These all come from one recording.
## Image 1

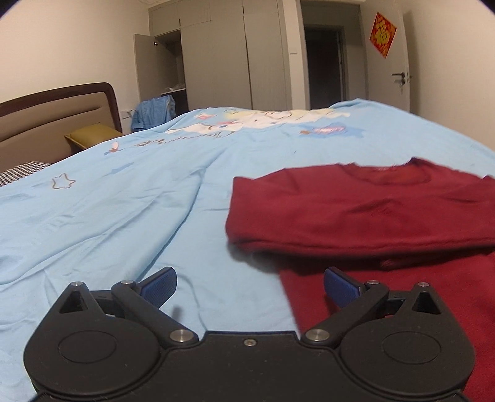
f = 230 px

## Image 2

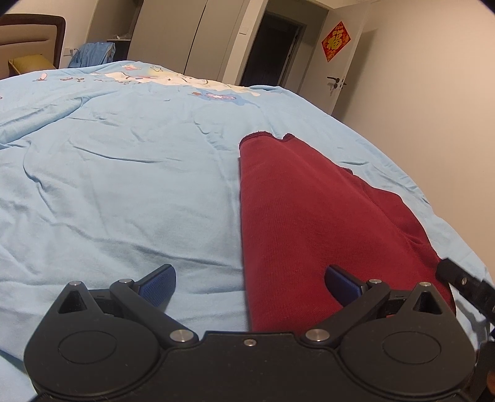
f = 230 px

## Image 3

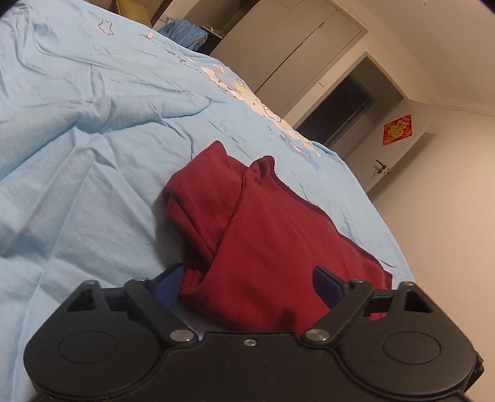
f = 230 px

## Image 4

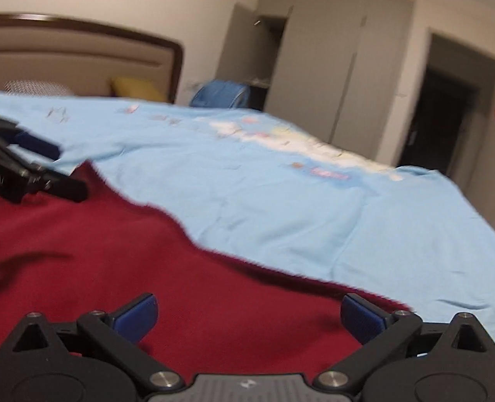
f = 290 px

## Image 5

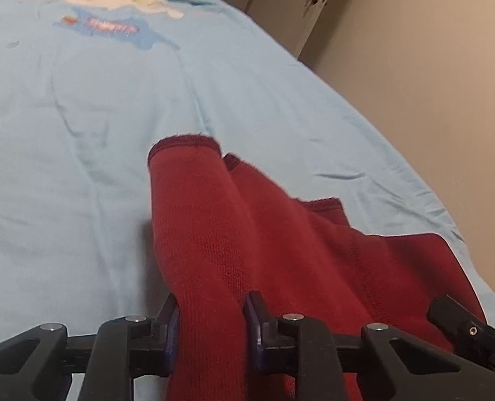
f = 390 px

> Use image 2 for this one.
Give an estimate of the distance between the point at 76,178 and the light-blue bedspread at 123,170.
Roughly 5.1 centimeters.
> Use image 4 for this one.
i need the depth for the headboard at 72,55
Roughly 137.4 centimeters.
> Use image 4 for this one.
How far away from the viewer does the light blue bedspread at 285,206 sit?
Roughly 44.7 centimeters.
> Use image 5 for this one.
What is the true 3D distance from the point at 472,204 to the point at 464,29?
Roughly 84.3 centimeters.
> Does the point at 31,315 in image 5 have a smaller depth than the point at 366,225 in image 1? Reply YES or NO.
YES.
